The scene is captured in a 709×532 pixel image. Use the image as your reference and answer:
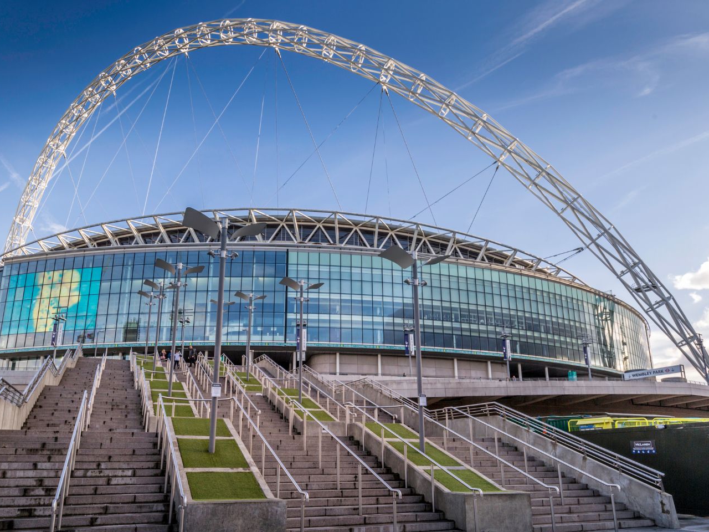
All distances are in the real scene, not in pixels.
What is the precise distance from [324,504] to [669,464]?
1175 centimetres

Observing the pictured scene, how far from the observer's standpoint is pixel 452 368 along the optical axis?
64884 mm

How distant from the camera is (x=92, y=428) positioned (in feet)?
56.8

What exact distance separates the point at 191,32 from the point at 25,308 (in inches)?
1406

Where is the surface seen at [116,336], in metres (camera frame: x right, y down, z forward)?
(-25.68, 7.57, 62.06)

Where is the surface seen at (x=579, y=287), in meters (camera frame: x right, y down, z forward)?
(29.00, 2.84, 76.98)

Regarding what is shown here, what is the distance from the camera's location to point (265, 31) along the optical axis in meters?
54.3

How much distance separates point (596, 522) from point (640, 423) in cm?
1037

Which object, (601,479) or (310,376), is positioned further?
(310,376)

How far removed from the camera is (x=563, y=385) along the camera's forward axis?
147 feet

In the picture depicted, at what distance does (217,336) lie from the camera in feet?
51.9

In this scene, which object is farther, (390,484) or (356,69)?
(356,69)

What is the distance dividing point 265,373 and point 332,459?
785 inches

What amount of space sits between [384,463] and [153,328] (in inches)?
1952

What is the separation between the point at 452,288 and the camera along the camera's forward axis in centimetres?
6690

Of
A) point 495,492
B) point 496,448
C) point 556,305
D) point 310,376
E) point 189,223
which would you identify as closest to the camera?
point 495,492

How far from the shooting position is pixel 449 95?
2061 inches

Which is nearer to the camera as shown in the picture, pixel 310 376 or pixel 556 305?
pixel 310 376

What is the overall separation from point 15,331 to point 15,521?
2448 inches

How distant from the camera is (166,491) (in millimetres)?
12418

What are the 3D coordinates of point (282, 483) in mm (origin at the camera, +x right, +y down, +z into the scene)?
(-1789, 5403, 14468)

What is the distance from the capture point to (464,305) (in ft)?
219

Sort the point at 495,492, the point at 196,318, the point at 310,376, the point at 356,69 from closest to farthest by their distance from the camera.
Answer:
the point at 495,492
the point at 310,376
the point at 356,69
the point at 196,318
